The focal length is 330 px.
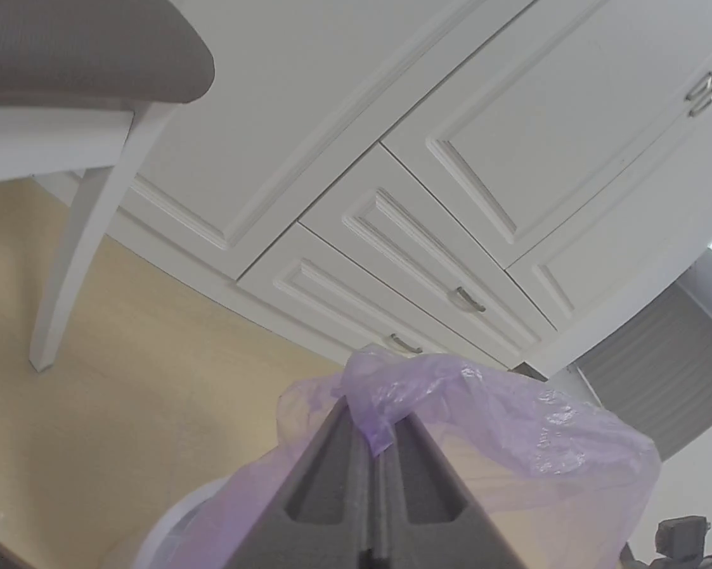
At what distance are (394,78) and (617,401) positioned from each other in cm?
753.3

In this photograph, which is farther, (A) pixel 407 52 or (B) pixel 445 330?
(B) pixel 445 330

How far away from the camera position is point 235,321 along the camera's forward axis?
66.0cm

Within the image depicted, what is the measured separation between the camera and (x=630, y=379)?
17.206 ft

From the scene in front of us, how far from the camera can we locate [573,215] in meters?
0.58

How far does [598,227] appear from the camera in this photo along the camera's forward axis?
2.016 feet

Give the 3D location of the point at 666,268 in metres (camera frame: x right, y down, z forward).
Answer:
(2.111, -0.022, 1.699)

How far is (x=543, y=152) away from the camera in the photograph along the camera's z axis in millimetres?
482

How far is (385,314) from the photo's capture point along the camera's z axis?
70.2cm

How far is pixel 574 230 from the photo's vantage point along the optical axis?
61.2cm

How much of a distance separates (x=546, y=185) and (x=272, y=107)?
48.9 centimetres

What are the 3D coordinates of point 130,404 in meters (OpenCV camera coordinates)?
(-0.314, 0.178, 0.408)

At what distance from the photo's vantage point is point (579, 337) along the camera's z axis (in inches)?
76.10

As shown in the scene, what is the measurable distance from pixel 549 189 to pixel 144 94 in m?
0.62

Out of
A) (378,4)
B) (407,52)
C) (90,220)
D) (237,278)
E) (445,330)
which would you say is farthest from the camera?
(445,330)

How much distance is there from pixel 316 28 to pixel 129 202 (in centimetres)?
39.8

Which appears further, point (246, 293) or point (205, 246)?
point (246, 293)

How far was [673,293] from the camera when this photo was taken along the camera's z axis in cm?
501.8

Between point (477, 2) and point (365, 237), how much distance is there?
1.322ft

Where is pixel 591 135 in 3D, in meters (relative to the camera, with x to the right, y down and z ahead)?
(0.425, -0.254, 0.465)

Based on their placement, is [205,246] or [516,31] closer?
[516,31]

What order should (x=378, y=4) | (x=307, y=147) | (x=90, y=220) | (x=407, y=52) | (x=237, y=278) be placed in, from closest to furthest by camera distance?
(x=90, y=220)
(x=378, y=4)
(x=407, y=52)
(x=307, y=147)
(x=237, y=278)

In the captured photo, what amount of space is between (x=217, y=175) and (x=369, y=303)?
0.38 meters
